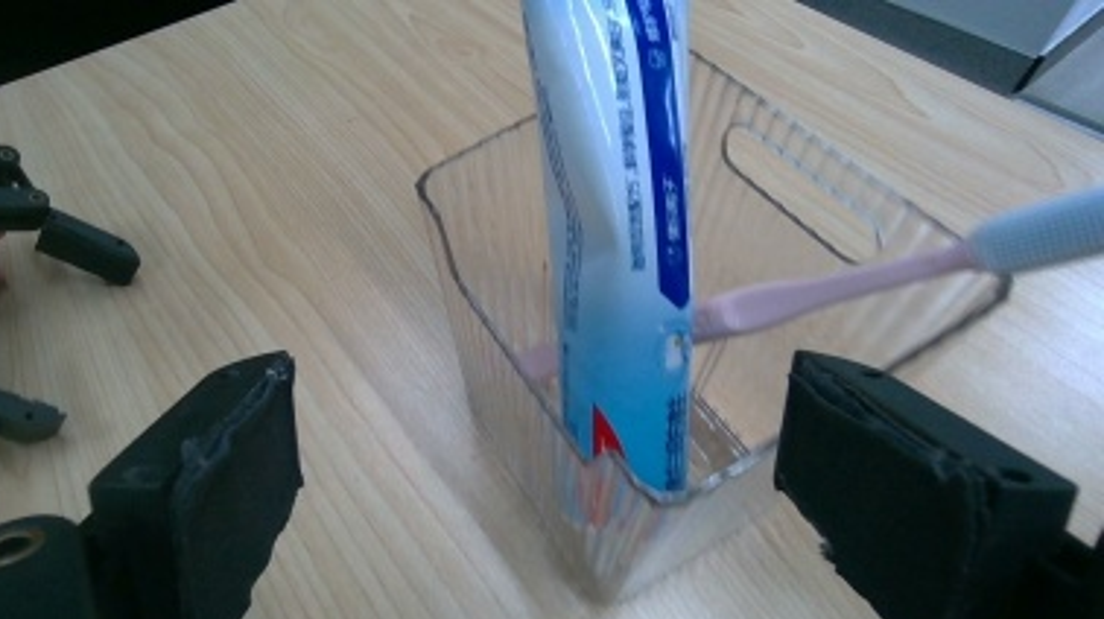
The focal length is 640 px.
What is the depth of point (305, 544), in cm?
22.4
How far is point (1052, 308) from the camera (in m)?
0.264
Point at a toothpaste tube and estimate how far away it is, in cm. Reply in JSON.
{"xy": [606, 45], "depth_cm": 15.1}
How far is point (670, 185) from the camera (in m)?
0.157
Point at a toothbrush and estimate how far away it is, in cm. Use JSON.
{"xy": [778, 299], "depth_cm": 17.0}
